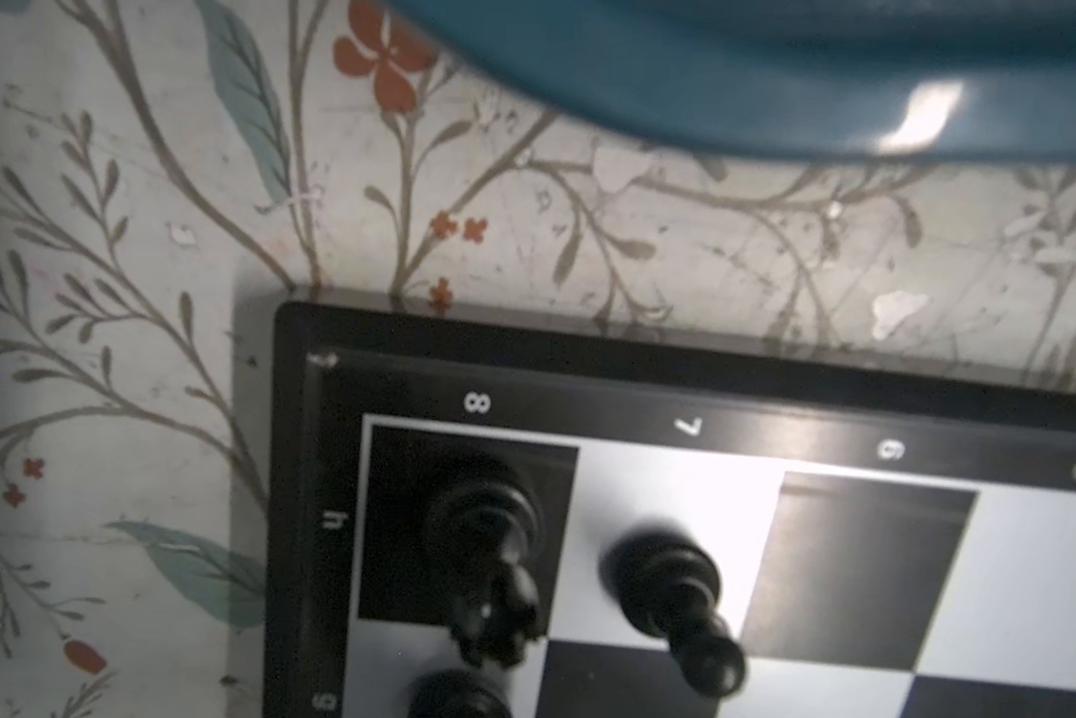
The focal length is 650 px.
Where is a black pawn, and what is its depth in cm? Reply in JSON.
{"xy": [661, 578], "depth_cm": 9.8}
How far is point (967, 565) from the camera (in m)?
0.10
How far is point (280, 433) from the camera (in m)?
0.10
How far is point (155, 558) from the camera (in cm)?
12.2
